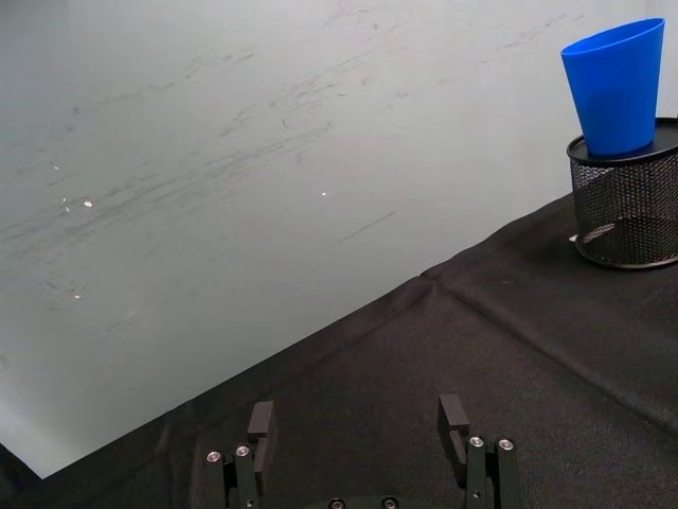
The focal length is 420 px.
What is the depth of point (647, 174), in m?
0.30
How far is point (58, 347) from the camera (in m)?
0.62
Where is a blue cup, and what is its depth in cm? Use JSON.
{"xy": [612, 64], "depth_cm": 28.1}
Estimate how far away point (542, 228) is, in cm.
43.6
